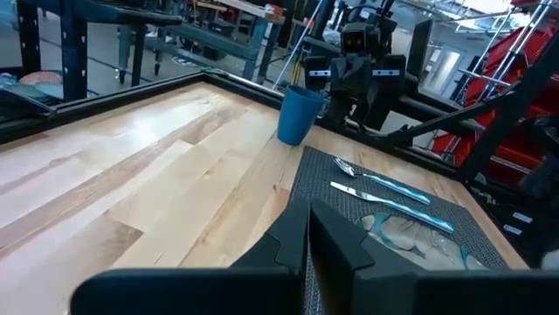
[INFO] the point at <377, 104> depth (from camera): 45.7 inches.
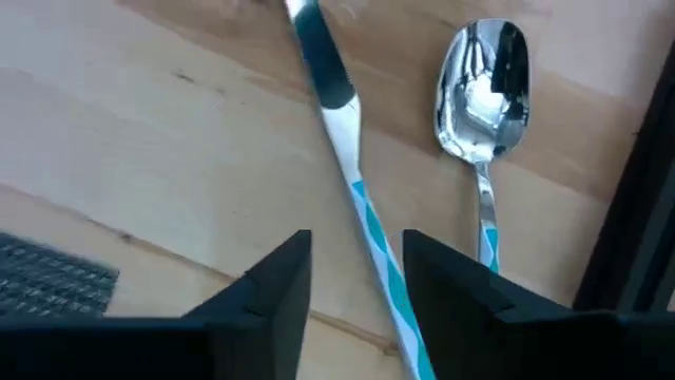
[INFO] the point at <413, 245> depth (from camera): 3.7 inches.
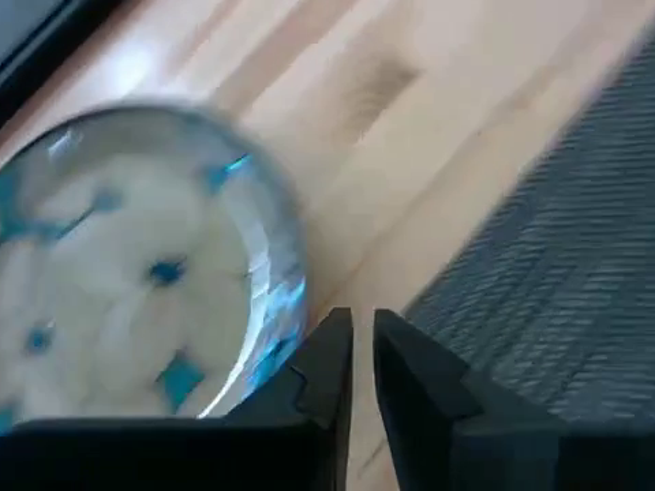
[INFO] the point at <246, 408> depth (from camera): 2.4 inches.
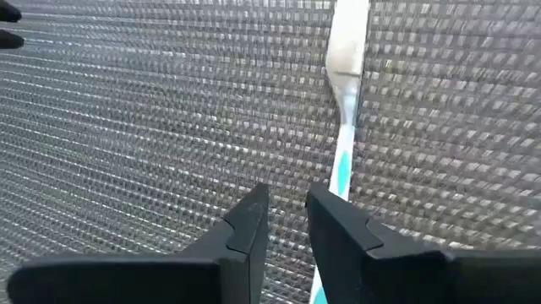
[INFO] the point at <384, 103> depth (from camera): 5.4 inches.
